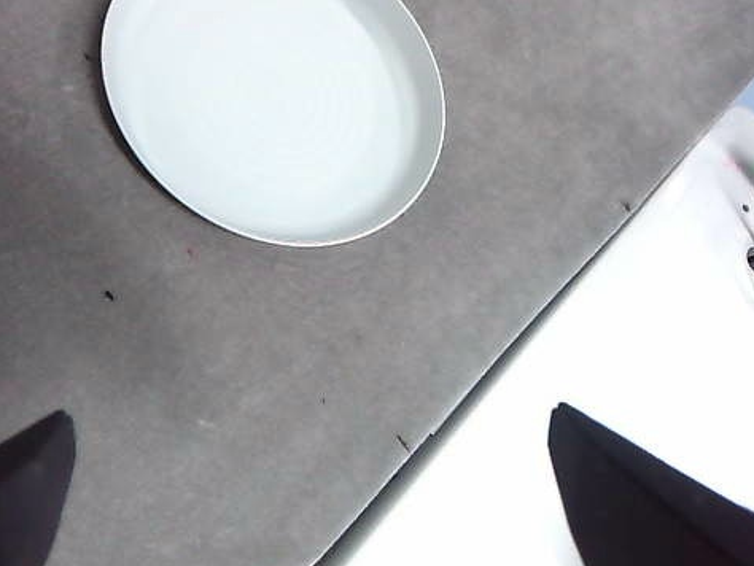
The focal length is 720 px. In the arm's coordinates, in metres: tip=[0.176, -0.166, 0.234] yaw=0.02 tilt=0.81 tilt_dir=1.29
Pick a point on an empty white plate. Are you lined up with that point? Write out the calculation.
Empty white plate: at (272, 80)
Going straight down, the gripper lands at: (171, 509)
Offset right in the image ≈ 0.036 m
Offset up in the image ≈ 0.220 m
Image right, in the arm's axes = (cos(yaw), sin(yaw)) = (cos(0.02), sin(0.02)) = (1.000, 0.020)
Image up, in the arm's axes = (-sin(yaw), cos(yaw)) = (-0.020, 1.000)
Move = offset right × image right + offset up × image up = 0.036 × (1.000, 0.020) + 0.220 × (-0.020, 1.000) = (0.032, 0.221) m
Target = tip + move = (0.176, -0.166) + (0.032, 0.221) = (0.208, 0.055) m
Length of the move = √(0.032² + 0.221²) = 0.223 m
Lined up (within 0.02 m)? 0.223 ≥ 0.02, so no
